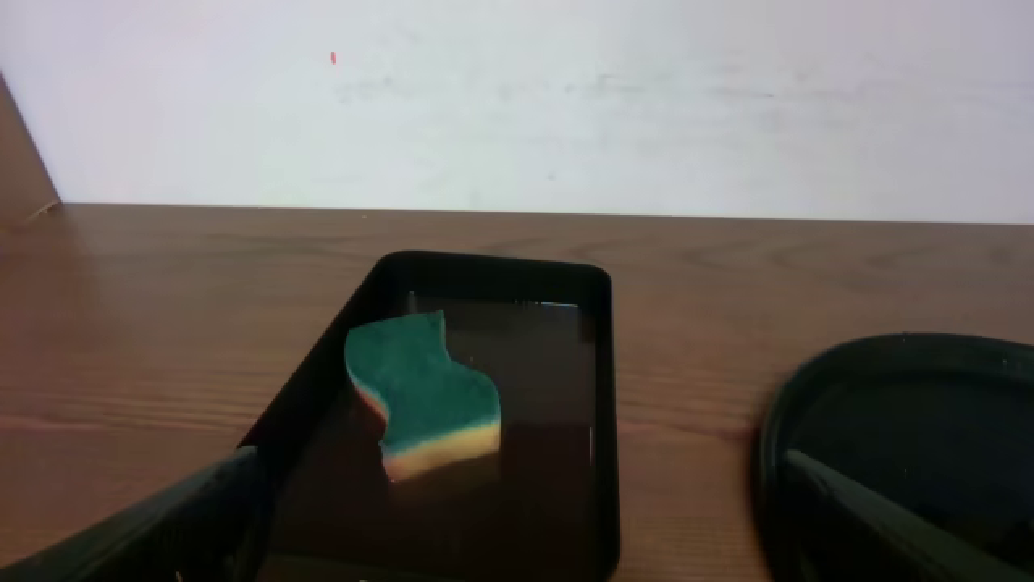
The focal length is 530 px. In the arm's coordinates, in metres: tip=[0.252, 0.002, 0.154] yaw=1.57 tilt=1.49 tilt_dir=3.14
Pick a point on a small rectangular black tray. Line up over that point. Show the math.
Small rectangular black tray: at (529, 527)
Spot straight below the gripper: below the image
Error right in the image ≈ 0.010 m
Error up in the image ≈ 0.101 m
Image right, in the arm's axes = (cos(yaw), sin(yaw)) = (cos(1.57), sin(1.57)) = (0.001, 1.000)
Image up, in the arm's axes = (-sin(yaw), cos(yaw)) = (-1.000, 0.001)
Move = error right · image right + error up · image up = 0.010 · (0.001, 1.000) + 0.101 · (-1.000, 0.001) = (-0.101, 0.010) m
Goal = tip + move = (0.252, 0.002) + (-0.101, 0.010) = (0.151, 0.012) m
Length of the move = √((-0.101)² + 0.010²) = 0.101 m
Lined up before the move (within 0.02 m)? 0.101 ≥ 0.02, so no
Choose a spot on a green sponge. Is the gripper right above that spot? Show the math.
Green sponge: at (432, 396)
Spot straight below the gripper: below the image
Error right in the image ≈ -0.047 m
Error up in the image ≈ 0.166 m
Image right, in the arm's axes = (cos(yaw), sin(yaw)) = (cos(1.57), sin(1.57)) = (0.001, 1.000)
Image up, in the arm's axes = (-sin(yaw), cos(yaw)) = (-1.000, 0.001)
Move = error right · image right + error up · image up = -0.047 · (0.001, 1.000) + 0.166 · (-1.000, 0.001) = (-0.166, -0.047) m
Goal = tip + move = (0.252, 0.002) + (-0.166, -0.047) = (0.086, -0.045) m
Length of the move = √((-0.166)² + (-0.047)²) = 0.173 m
Lined up (within 0.02 m)? 0.173 ≥ 0.02, so no
